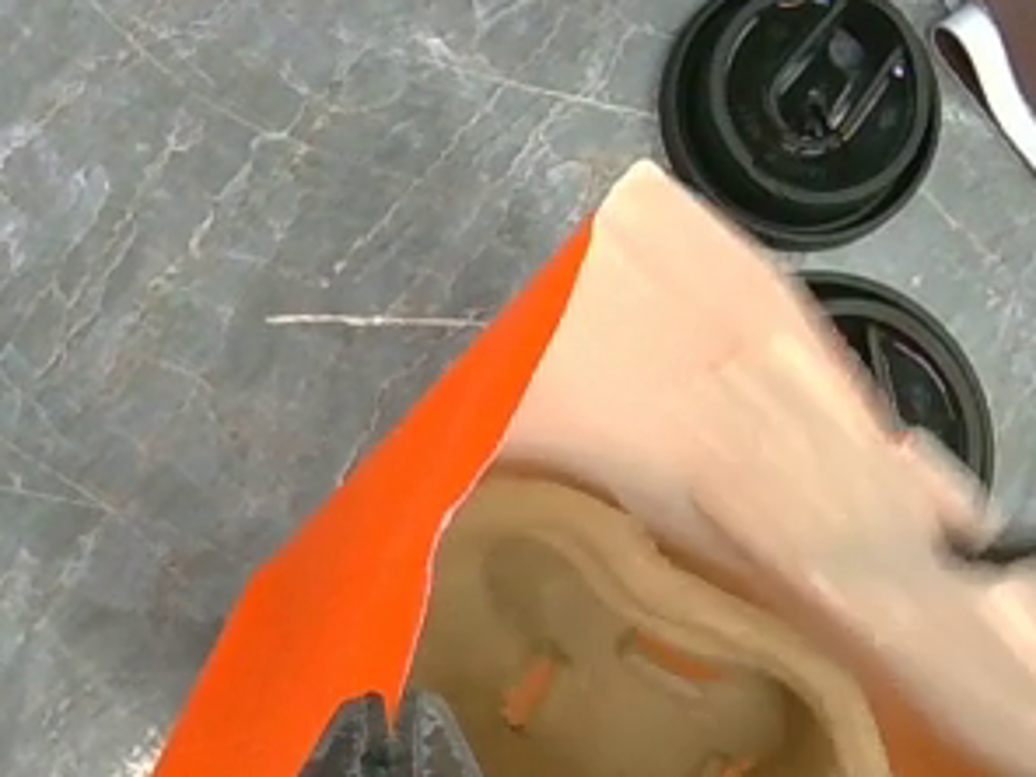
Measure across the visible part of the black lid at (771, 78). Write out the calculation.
Real size ~ 8.6 cm
Edge pixels: (695, 19), (911, 187)
Apparent size = sqrt((911 - 695)**2 + (187 - 19)**2) = 274 px
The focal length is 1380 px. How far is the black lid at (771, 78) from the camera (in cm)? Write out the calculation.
Depth = focal length * real size / apparent size = 1380 * 8.6 / 274 = 43.3 cm
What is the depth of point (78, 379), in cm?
41.6
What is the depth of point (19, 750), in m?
0.410
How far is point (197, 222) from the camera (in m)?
0.421
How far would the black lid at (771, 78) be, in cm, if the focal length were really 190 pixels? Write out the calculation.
Depth = focal length * real size / apparent size = 190 * 8.6 / 274 = 6.0 cm
